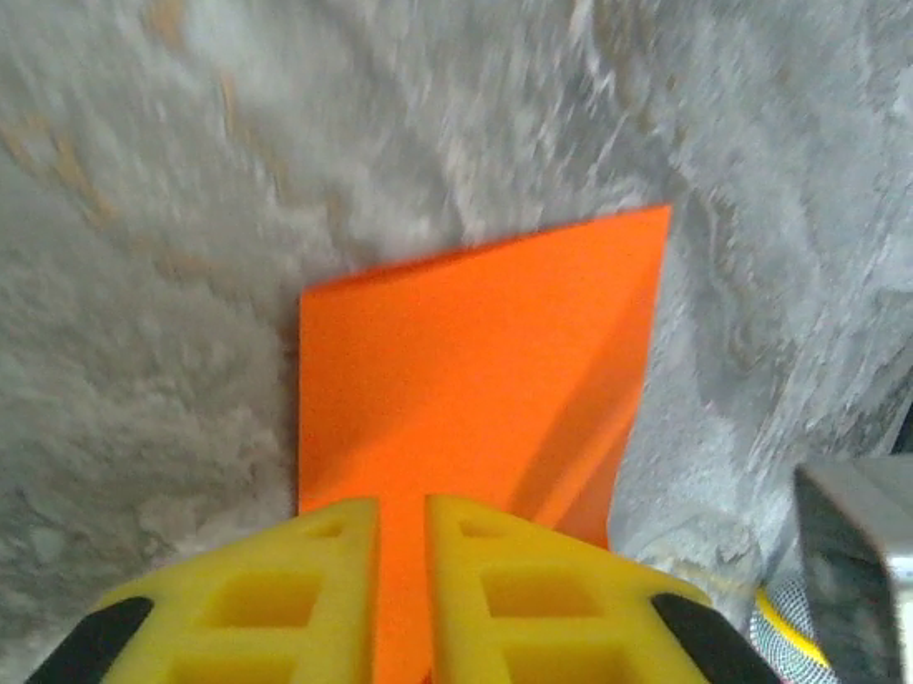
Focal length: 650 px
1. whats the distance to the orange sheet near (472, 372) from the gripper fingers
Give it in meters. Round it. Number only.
0.03
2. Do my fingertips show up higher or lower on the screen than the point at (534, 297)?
lower
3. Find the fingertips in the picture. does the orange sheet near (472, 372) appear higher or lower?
higher
